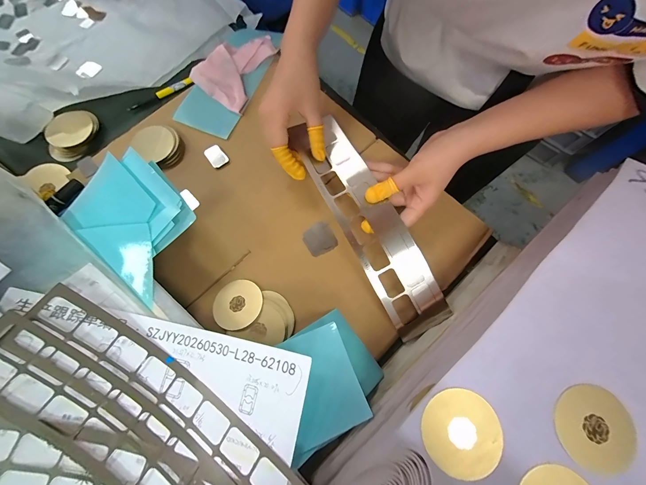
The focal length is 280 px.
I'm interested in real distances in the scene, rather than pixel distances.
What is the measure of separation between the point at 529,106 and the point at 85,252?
500mm

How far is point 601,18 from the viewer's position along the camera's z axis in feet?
0.655

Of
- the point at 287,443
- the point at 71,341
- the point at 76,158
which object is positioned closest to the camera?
the point at 287,443

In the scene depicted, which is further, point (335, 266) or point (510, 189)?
point (510, 189)

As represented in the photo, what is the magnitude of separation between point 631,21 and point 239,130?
0.403 meters

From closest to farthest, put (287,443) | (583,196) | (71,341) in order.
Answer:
1. (287,443)
2. (71,341)
3. (583,196)

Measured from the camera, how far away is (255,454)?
8.81 inches

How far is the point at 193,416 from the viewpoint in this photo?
0.246 meters

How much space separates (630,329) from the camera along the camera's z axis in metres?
0.345

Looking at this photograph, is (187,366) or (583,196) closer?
(187,366)

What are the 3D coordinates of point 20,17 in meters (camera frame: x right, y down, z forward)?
(-0.534, -0.396, 0.486)

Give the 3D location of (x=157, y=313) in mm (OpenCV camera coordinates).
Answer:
(-168, 72, 280)

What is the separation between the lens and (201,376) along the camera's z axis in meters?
0.257

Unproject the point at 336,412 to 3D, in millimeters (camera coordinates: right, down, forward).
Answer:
(12, 150, 244)

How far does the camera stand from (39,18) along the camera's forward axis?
1.595 ft

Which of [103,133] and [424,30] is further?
[103,133]

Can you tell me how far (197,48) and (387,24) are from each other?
0.310 m

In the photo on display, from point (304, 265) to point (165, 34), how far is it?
1.588ft

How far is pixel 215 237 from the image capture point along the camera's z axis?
364 millimetres

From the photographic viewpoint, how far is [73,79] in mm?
454

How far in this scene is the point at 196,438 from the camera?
23.9cm

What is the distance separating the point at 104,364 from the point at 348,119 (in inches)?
16.47

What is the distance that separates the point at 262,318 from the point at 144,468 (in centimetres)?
16.0
